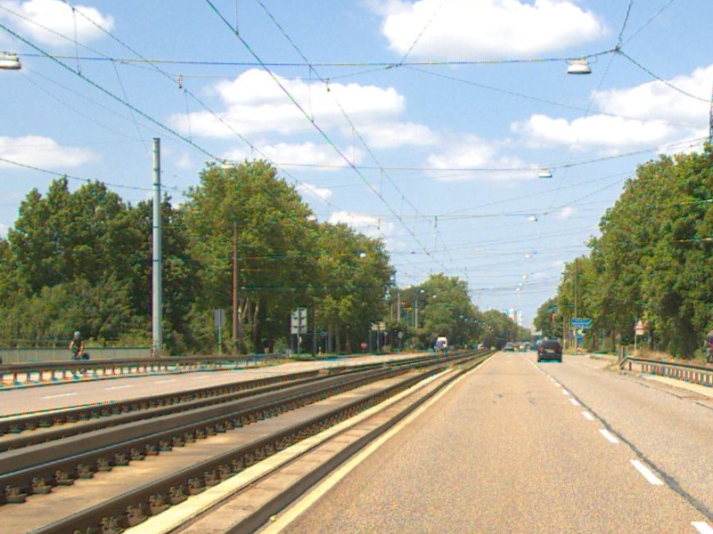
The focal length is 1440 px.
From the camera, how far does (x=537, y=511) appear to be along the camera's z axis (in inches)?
473

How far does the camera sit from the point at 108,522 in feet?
35.2

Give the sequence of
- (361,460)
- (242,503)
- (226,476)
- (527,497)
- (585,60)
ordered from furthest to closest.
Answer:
(585,60)
(361,460)
(226,476)
(527,497)
(242,503)

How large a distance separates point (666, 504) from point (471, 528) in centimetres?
238

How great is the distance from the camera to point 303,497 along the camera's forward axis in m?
13.3

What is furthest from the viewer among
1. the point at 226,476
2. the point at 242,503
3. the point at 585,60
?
the point at 585,60

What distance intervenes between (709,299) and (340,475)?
60.1 metres

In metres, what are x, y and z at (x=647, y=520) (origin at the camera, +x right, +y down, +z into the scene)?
(2.36, 1.96, 11.47)

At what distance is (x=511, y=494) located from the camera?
1321 cm

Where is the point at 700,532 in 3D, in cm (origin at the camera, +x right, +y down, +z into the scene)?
(259, 192, 1061)

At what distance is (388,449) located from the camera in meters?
18.4

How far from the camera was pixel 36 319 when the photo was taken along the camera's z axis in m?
81.9

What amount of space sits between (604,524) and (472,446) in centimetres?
815

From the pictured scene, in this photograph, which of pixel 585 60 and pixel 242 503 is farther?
pixel 585 60

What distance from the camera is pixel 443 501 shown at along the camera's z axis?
12.9 m

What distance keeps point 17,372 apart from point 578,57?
2438 centimetres

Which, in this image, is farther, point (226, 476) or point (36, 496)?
point (226, 476)

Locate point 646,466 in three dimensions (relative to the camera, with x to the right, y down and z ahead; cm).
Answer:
(327, 216, 1598)

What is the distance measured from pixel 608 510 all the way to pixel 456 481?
277cm

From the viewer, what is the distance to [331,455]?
1590cm

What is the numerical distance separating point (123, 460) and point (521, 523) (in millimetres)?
6797

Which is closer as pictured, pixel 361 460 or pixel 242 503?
pixel 242 503

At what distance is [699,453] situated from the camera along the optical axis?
17980 mm
